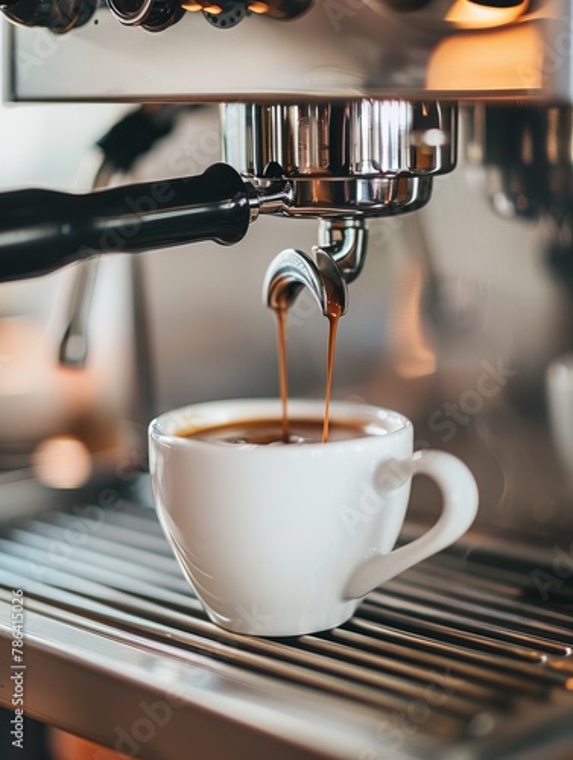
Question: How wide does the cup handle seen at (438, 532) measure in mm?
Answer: About 25 mm.

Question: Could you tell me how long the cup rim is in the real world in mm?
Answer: Estimated 70 mm.

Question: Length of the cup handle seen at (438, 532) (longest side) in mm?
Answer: Looks like 43 mm.

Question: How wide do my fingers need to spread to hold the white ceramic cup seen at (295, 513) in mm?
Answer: Around 79 mm across.

